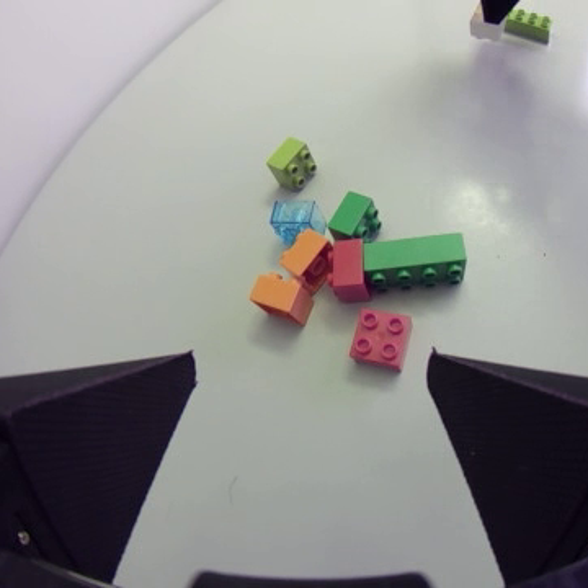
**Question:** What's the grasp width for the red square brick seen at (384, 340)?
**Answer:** Approx. 3.2 cm

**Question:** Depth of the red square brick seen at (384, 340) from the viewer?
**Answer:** Approx. 21.4 cm

